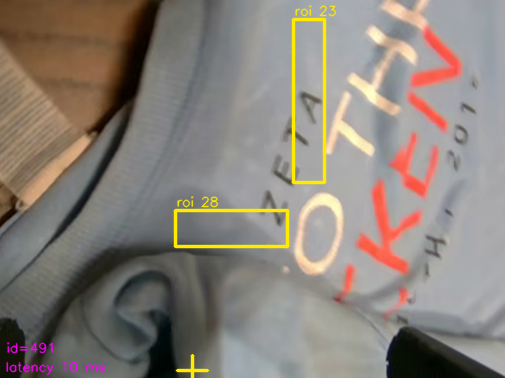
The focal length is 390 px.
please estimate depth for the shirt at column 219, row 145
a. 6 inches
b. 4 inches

a. 6 inches

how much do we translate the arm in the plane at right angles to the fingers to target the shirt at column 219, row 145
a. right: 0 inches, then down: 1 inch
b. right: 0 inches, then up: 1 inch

b. right: 0 inches, then up: 1 inch

